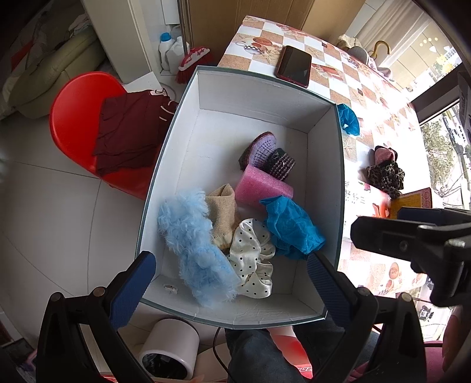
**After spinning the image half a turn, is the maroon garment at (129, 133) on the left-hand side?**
no

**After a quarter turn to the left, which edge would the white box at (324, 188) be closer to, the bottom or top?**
top

